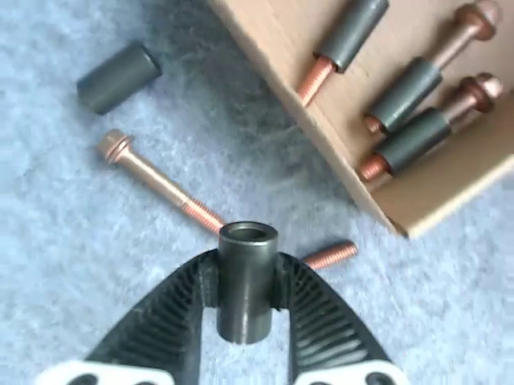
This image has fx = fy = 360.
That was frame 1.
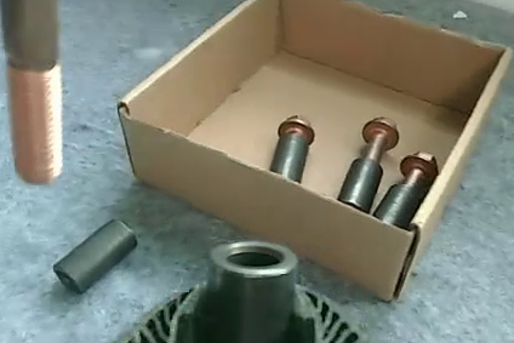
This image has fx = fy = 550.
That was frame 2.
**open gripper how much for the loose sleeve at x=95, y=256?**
0.7 inches.

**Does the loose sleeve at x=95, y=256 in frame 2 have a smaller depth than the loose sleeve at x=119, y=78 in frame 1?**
Nope.

